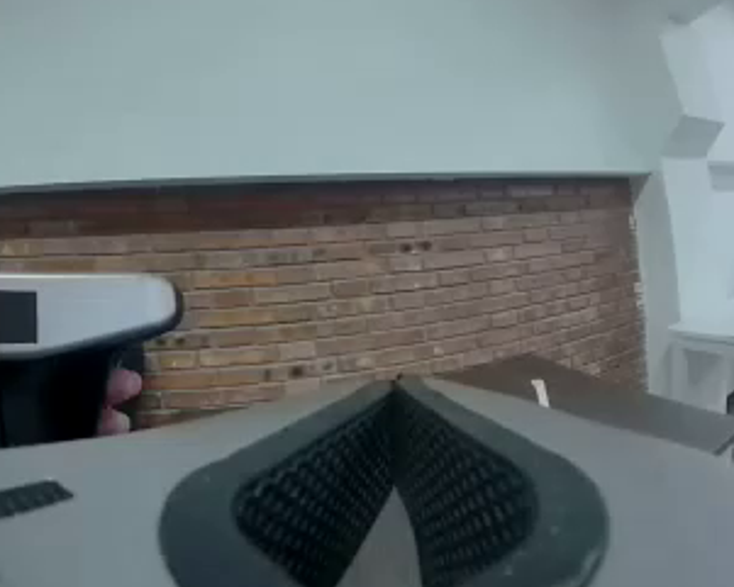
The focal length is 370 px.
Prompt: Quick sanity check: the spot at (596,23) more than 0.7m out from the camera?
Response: yes

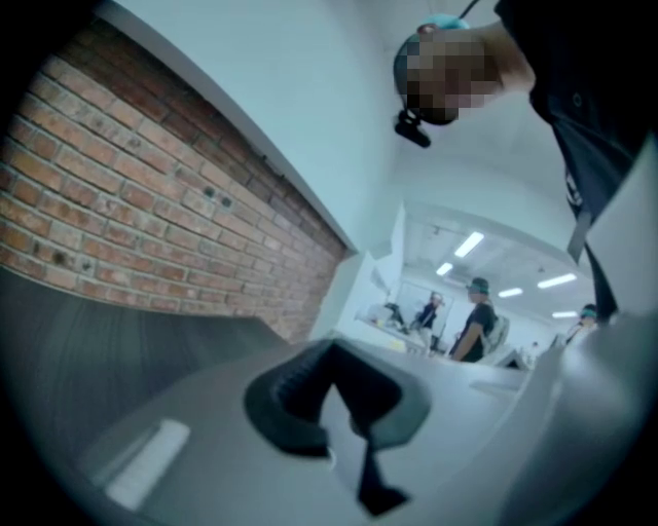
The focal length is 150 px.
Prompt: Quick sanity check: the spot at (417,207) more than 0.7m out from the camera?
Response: yes

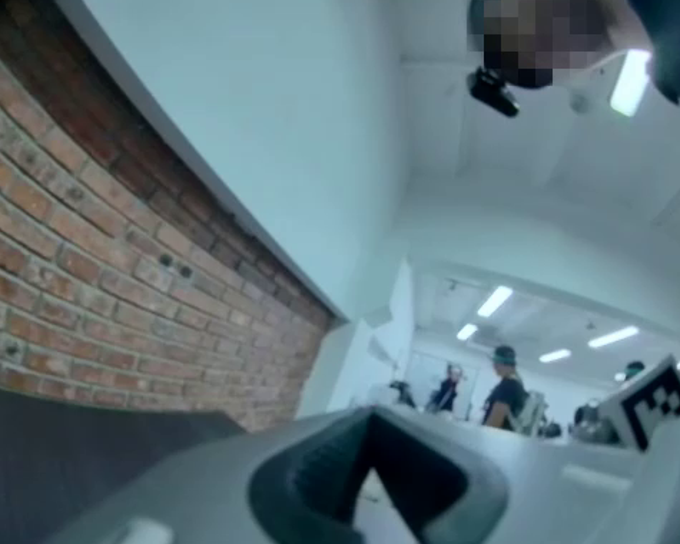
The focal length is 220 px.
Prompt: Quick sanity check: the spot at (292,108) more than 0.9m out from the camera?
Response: no

